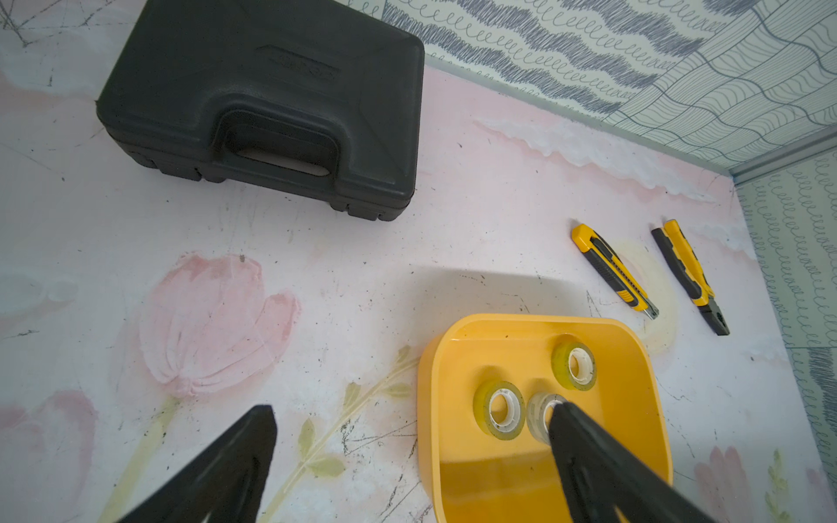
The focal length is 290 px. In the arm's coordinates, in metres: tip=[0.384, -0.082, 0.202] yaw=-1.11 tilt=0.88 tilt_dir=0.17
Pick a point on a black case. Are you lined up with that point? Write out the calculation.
Black case: at (292, 79)
Where the gripper would land, going straight down: (346, 391)
Error right in the image: about -0.071 m
Error up in the image: about 0.231 m
Image right, in the arm's axes = (cos(yaw), sin(yaw)) = (cos(-1.11), sin(-1.11)) = (0.445, -0.896)
Image up, in the arm's axes = (-sin(yaw), cos(yaw)) = (0.896, 0.445)
Move = error right * image right + error up * image up = -0.071 * (0.445, -0.896) + 0.231 * (0.896, 0.445) = (0.175, 0.166) m
Goal = tip + move = (0.384, -0.082) + (0.175, 0.166) = (0.559, 0.084) m
Length of the move = sqrt(0.175^2 + 0.166^2) = 0.241 m
Lined up (within 0.02 m)? 0.241 >= 0.02, so no
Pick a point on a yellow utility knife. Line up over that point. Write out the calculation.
Yellow utility knife: at (594, 247)
Where the gripper would land, going straight down: (346, 391)
Error right in the image: about 0.305 m
Error up in the image: about 0.157 m
Image right, in the arm's axes = (cos(yaw), sin(yaw)) = (cos(-1.11), sin(-1.11)) = (0.445, -0.896)
Image up, in the arm's axes = (-sin(yaw), cos(yaw)) = (0.896, 0.445)
Move = error right * image right + error up * image up = 0.305 * (0.445, -0.896) + 0.157 * (0.896, 0.445) = (0.276, -0.203) m
Goal = tip + move = (0.384, -0.082) + (0.276, -0.203) = (0.660, -0.285) m
Length of the move = sqrt(0.276^2 + (-0.203)^2) = 0.343 m
Already lined up (within 0.02 m)? 0.343 >= 0.02, so no
